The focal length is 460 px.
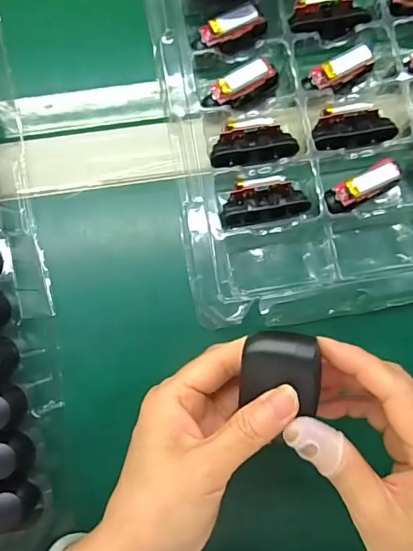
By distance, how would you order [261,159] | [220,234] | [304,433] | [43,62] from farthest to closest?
[43,62] → [261,159] → [220,234] → [304,433]

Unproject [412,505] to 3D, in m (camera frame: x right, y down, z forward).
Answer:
(0.092, 0.103, 0.209)

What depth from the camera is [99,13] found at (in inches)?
15.55

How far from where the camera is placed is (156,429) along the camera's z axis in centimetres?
23.3

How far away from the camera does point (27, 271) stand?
318 millimetres

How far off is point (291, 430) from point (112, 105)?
0.870 feet

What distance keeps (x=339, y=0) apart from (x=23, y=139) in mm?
254

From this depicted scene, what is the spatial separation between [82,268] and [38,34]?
20.8 centimetres

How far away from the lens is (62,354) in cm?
32.0

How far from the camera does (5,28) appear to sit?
365 millimetres

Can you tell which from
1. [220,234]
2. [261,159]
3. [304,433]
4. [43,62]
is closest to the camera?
[304,433]

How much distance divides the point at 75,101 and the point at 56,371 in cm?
20.2

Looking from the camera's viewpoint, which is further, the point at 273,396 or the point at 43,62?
the point at 43,62

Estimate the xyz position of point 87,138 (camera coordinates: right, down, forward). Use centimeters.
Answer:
(-9.0, -10.3, 34.2)

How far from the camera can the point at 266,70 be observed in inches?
12.47

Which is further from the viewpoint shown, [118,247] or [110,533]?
[118,247]

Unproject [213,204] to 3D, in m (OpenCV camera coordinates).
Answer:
(0.004, -0.046, 0.301)

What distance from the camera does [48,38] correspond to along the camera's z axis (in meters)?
0.379

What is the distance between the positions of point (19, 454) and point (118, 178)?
198mm

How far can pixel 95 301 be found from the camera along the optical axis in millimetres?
325

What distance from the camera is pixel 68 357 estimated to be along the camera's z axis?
321 mm

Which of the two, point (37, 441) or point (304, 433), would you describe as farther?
point (37, 441)

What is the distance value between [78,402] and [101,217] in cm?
13.3
